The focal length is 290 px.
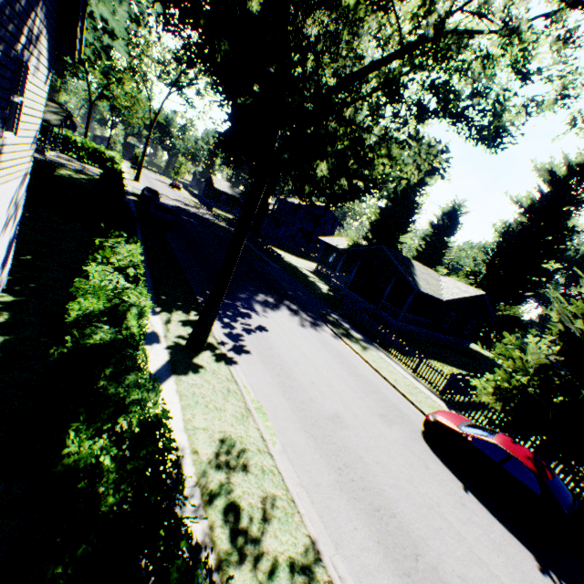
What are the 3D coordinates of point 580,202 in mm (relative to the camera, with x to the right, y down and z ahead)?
(31295, -9739, 31641)

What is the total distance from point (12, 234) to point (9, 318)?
7.61 feet

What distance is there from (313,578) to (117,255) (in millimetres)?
9546

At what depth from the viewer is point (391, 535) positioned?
659 centimetres

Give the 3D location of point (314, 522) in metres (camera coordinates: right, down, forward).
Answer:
(0.47, 4.81, 6.10)

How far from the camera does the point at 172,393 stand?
7.60m

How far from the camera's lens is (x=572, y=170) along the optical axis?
104 feet

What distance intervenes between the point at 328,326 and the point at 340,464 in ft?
38.3

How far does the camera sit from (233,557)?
15.7ft

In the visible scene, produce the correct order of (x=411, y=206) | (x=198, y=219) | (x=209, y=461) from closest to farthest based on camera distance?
(x=209, y=461) → (x=411, y=206) → (x=198, y=219)

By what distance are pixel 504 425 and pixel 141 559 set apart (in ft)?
49.4

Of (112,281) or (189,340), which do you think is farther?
(189,340)

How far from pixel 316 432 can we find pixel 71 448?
22.4 feet

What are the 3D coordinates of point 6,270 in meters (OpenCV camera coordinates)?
(-8.35, -0.63, 8.55)

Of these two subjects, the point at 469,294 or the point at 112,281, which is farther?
the point at 469,294

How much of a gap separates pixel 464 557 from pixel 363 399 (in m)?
5.62

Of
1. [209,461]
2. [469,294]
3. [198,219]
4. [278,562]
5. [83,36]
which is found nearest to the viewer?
[278,562]

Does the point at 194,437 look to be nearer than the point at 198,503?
No

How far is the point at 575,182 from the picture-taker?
107 feet

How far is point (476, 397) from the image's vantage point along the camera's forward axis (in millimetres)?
14820

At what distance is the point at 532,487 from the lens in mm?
8883

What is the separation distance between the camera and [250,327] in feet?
45.8

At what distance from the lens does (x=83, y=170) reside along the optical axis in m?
36.9
